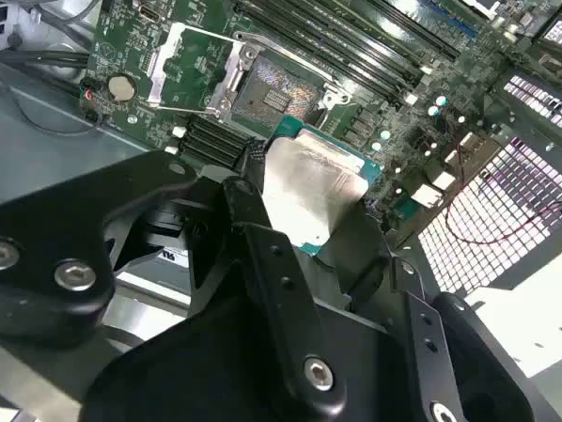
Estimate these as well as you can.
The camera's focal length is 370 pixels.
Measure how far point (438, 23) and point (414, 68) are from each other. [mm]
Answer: ~33 millimeters
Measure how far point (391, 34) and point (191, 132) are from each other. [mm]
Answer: ~174 millimeters
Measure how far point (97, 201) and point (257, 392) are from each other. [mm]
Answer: ~50 millimeters
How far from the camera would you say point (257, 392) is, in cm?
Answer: ~6.2 centimeters
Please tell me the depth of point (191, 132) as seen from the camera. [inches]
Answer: ~12.4 inches
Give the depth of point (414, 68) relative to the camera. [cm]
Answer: ~28.0 centimeters
